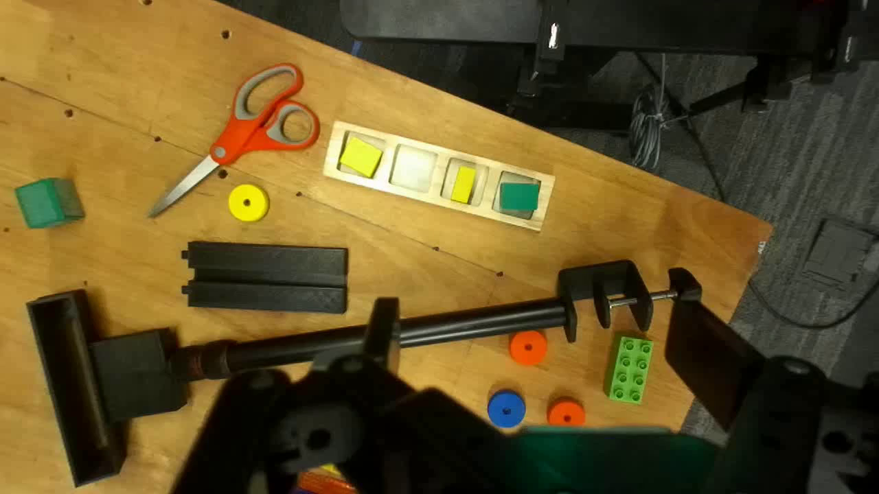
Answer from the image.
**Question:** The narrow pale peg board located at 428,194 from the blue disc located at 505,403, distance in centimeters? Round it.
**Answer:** 22 cm

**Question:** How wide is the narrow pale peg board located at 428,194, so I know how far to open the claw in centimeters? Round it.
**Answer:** 5 cm

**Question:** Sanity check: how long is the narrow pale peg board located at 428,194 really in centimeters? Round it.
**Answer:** 22 cm

